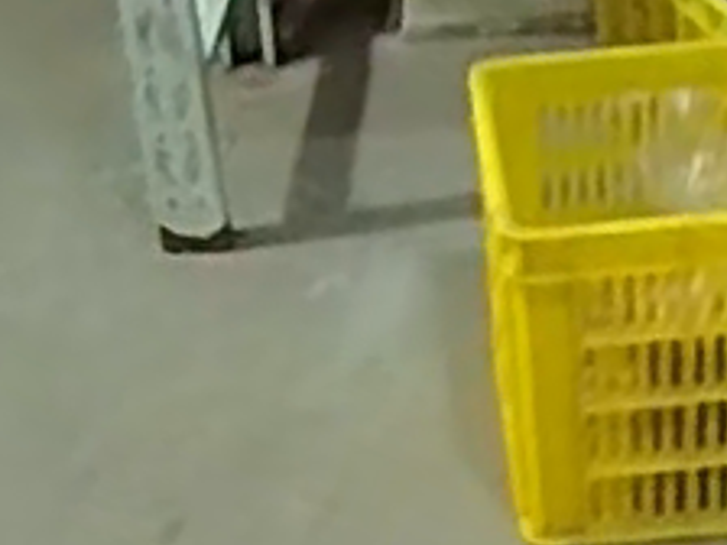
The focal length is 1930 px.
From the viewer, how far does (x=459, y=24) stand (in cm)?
251.5

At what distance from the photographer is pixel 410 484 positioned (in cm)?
156.1

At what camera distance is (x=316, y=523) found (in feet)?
4.989

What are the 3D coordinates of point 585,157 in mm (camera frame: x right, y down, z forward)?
(198, -103, 1719)

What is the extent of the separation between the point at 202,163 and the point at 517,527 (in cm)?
66.1

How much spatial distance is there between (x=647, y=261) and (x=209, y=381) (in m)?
0.503

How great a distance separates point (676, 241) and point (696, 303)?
5.6cm

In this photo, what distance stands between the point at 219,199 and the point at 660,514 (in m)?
0.706

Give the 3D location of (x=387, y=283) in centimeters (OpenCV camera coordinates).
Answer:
(2.4, 1.1, 190.6)

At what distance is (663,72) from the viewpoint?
5.624 ft

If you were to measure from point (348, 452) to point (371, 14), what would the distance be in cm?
114.5

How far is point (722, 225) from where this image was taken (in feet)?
4.709

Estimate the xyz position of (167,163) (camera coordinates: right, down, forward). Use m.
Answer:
(-0.202, -0.112, 1.981)

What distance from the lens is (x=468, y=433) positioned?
163.3 centimetres

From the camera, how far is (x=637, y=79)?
1702 millimetres

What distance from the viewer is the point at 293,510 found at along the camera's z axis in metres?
1.540

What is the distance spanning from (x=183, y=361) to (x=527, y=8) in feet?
3.201

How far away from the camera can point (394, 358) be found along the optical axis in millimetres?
1747
